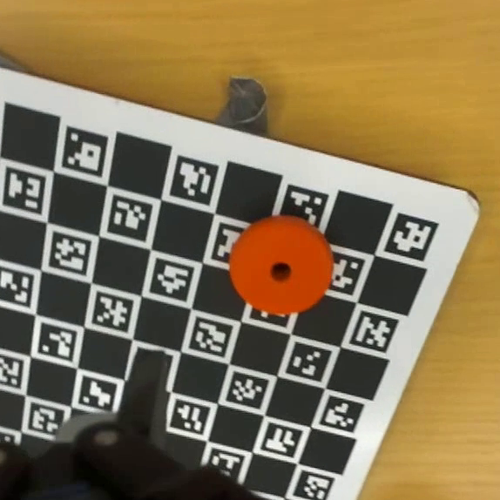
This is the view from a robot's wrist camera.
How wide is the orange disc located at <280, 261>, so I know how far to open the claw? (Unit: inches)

The orange disc located at <280, 261> has a width of 1.4 in.

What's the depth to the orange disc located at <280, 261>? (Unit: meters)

In camera coordinates, the orange disc located at <280, 261> has a depth of 0.226 m.

